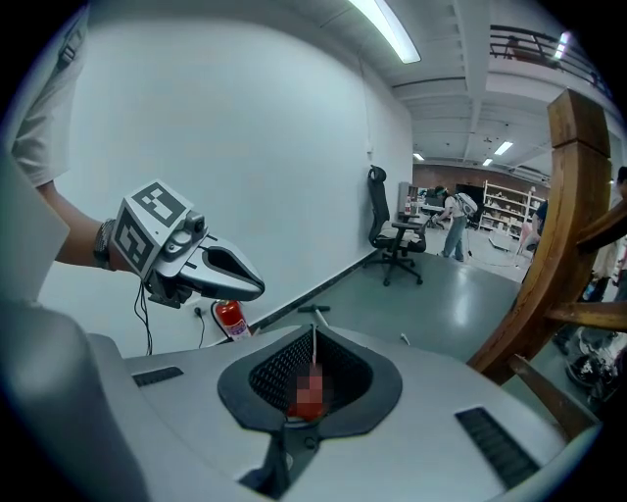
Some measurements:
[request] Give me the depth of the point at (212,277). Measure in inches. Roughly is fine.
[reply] About 6 inches.
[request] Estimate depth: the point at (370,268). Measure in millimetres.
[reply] About 1736 millimetres.
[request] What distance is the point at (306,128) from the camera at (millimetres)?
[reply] About 810 millimetres.
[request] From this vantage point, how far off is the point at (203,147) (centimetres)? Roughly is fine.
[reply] About 49 centimetres.
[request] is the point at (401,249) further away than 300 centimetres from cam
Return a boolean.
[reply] False
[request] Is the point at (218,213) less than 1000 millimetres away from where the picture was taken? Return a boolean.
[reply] True
